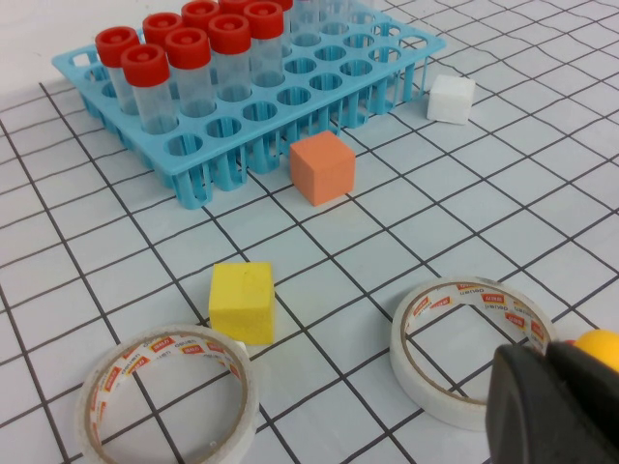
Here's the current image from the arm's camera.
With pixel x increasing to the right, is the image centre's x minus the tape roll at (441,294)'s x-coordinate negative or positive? negative
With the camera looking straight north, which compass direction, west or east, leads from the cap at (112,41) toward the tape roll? east
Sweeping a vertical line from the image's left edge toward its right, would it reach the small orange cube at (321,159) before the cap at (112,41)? no
